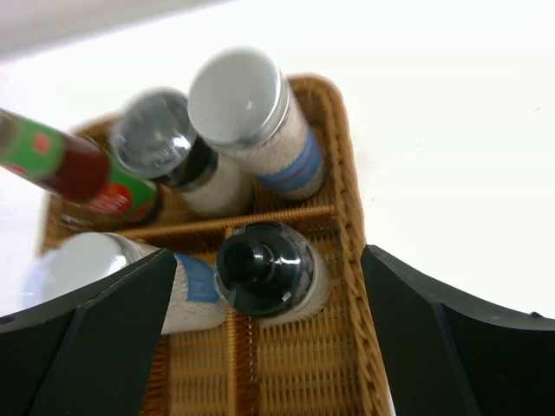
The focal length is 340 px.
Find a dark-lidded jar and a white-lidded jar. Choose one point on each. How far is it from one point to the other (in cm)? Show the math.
Dark-lidded jar: pixel (272, 276), depth ≈ 18.7 cm
White-lidded jar: pixel (245, 112), depth ≈ 18.6 cm
Gap across the image ≈ 9.1 cm
Depth gap = 18.7 - 18.6 = 0.1 cm
Distance = sqrt(gap across the image^2 + depth gap^2) = sqrt(9.1^2 + 0.1^2) = 9.1 cm
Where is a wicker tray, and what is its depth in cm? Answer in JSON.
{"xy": [316, 366], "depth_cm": 27.7}
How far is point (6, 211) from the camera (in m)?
0.422
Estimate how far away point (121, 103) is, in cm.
42.8
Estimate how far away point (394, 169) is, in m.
0.319
